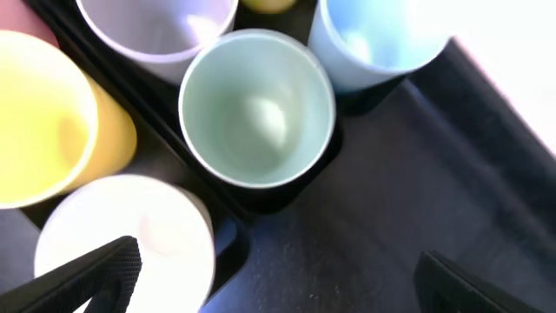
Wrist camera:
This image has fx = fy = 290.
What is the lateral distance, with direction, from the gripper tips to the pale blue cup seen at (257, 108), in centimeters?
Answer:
Left 1.7cm
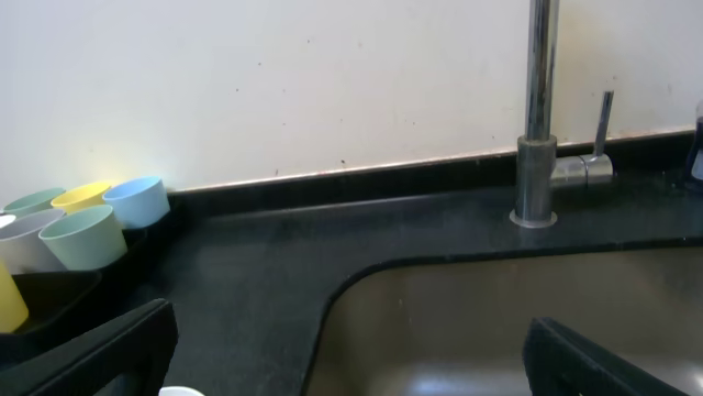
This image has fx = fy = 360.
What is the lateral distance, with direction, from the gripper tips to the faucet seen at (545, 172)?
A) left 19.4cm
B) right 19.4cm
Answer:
B
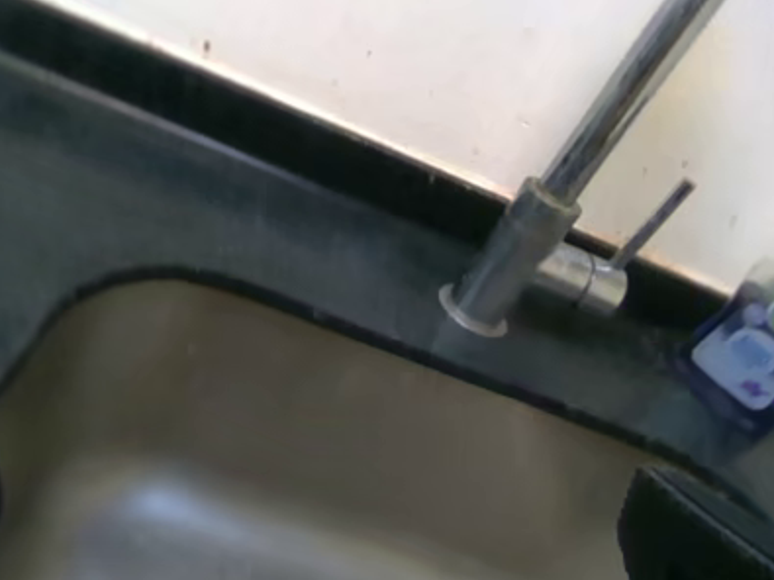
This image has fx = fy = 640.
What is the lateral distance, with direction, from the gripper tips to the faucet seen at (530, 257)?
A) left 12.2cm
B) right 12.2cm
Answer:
B
